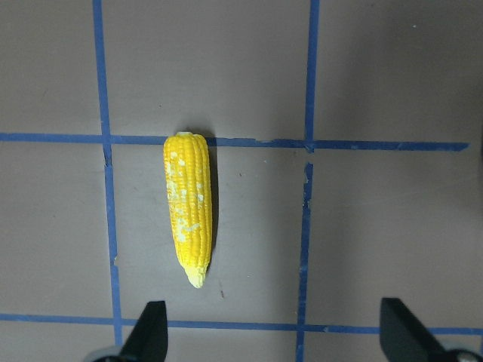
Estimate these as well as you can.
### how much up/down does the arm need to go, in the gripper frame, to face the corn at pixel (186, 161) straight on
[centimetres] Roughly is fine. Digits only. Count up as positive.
6

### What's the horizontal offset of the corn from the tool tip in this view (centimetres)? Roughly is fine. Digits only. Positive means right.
-7

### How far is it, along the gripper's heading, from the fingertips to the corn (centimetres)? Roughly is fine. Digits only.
21

